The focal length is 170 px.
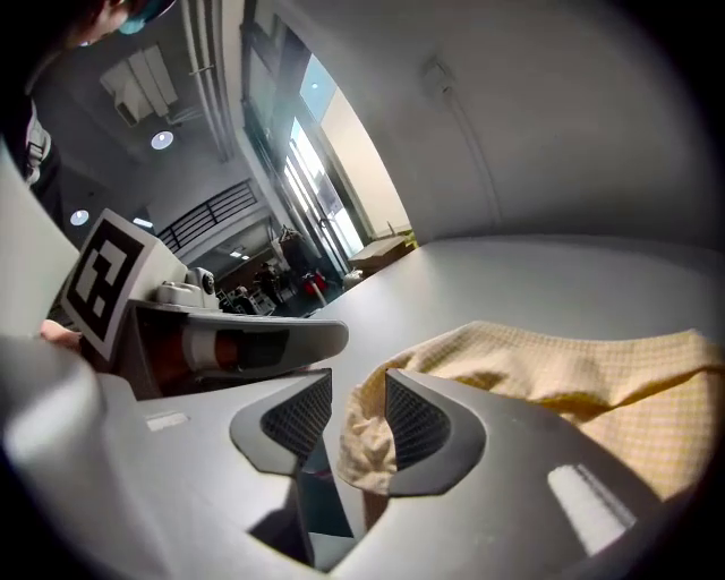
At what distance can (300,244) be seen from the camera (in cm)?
306.2

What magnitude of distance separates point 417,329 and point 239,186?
5.258m

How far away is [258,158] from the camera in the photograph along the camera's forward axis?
9.274ft

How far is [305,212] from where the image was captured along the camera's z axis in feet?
8.451

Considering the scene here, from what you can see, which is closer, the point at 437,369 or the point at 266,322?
the point at 266,322

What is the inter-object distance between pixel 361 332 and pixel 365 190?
1323 millimetres

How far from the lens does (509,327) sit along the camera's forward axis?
16.2 cm

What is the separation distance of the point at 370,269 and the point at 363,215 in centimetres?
97.4

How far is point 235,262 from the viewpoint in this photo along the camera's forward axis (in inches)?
151.72

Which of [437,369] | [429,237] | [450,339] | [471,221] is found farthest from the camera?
[429,237]

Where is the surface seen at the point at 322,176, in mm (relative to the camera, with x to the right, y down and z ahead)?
(-415, -1176, 1606)

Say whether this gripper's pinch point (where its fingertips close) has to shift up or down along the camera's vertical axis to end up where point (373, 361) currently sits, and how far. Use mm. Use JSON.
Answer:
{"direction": "down", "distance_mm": 60}

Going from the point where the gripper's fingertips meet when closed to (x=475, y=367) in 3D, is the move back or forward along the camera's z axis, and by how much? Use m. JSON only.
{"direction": "forward", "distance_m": 0.041}

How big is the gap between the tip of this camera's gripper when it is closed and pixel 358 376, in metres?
0.146

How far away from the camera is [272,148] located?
2080 millimetres

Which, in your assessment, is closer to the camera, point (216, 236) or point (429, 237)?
point (429, 237)

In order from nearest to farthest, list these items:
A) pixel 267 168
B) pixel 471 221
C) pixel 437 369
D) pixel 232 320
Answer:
1. pixel 232 320
2. pixel 437 369
3. pixel 471 221
4. pixel 267 168

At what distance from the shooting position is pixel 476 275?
12.24 inches

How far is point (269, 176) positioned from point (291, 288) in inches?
102.39

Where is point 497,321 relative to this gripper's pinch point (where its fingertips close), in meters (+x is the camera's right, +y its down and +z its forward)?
(0.194, -0.006, 0.089)

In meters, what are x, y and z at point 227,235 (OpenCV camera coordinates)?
(-3.421, -1.324, 3.605)

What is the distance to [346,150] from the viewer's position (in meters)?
1.175

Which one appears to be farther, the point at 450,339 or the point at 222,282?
the point at 222,282

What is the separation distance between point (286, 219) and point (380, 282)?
3.777m

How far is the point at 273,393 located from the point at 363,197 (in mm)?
1564

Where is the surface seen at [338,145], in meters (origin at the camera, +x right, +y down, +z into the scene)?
(-0.198, -1.207, 1.208)

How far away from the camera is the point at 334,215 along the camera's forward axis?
192.3cm
